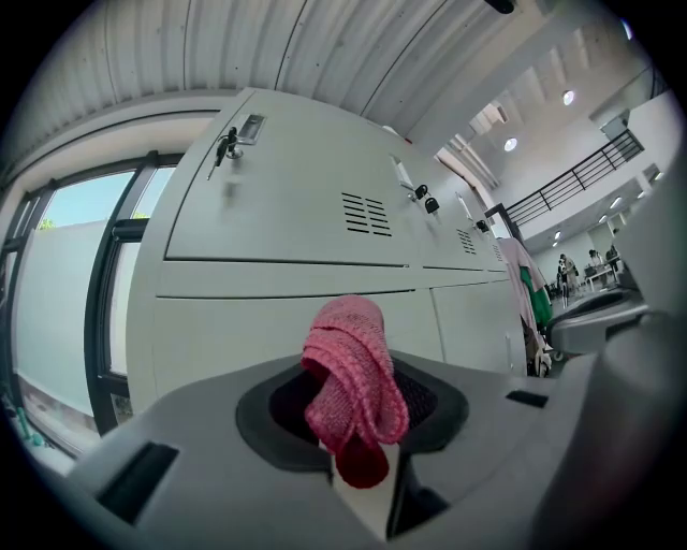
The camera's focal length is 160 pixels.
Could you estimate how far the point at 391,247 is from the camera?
20.2 cm
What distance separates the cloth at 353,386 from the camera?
6.3 cm
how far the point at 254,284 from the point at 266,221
6.2 cm
